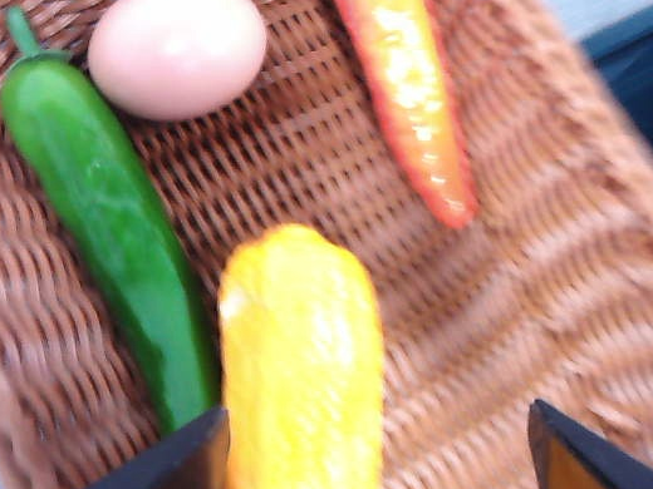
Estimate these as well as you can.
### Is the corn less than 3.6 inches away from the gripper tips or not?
yes

